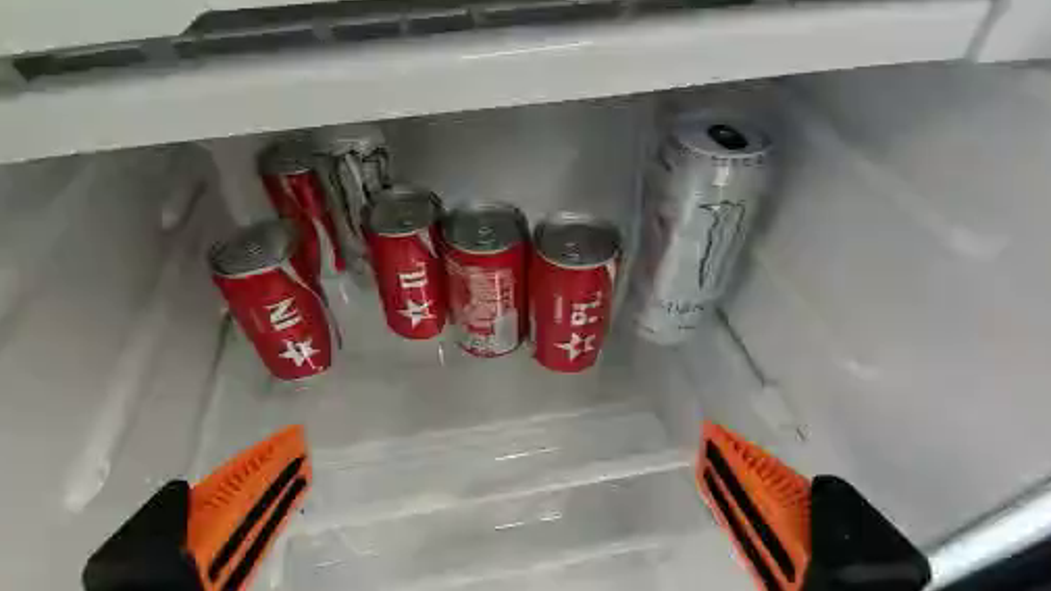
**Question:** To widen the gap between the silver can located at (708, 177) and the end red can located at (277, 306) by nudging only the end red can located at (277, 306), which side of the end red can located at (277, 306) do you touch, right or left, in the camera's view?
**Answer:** Right.

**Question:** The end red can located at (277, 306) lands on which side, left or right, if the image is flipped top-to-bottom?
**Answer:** Left.

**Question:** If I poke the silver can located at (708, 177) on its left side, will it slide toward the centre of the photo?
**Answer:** No.

